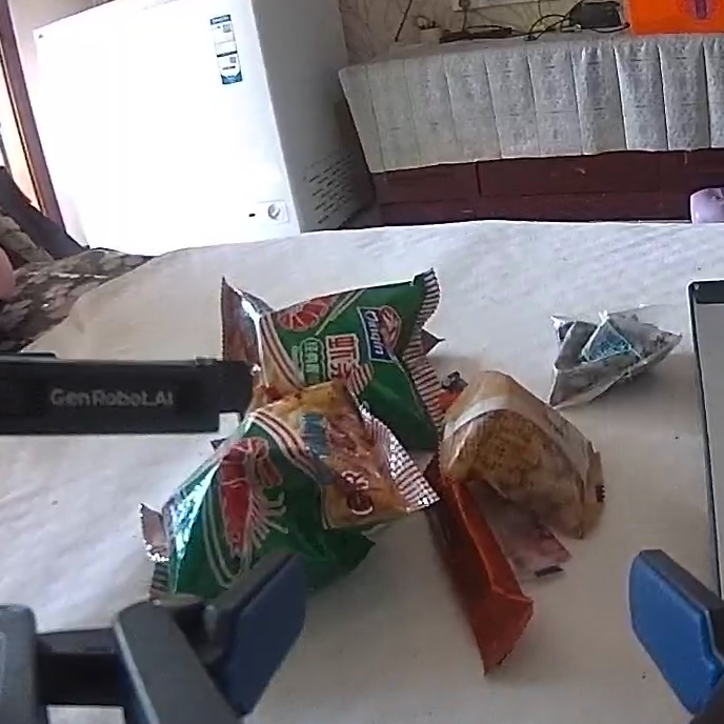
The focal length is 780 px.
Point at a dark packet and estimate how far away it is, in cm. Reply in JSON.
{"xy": [603, 355], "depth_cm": 43.1}
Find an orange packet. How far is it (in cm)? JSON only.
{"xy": [482, 586], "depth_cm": 29.4}
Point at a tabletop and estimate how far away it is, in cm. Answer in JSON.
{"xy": [561, 718], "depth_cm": 24.8}
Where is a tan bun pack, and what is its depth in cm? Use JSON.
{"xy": [524, 455], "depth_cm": 32.8}
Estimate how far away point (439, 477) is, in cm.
33.7
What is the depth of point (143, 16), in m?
1.914
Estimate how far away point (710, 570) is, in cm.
29.8
